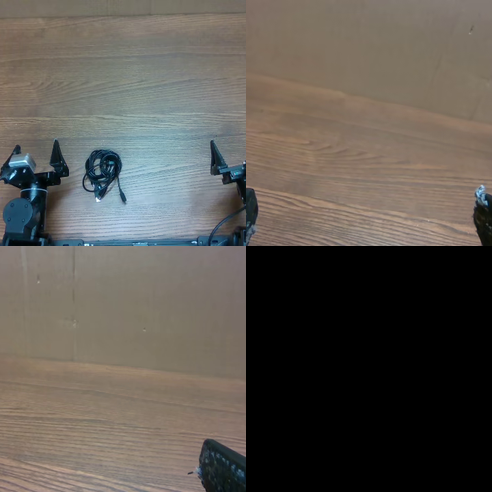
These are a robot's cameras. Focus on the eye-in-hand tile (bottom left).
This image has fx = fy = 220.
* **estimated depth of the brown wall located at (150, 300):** 572 millimetres
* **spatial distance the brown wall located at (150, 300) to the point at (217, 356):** 231 millimetres
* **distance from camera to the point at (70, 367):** 604 millimetres
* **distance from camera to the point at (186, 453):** 358 millimetres
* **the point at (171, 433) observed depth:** 398 millimetres
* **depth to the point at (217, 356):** 617 millimetres
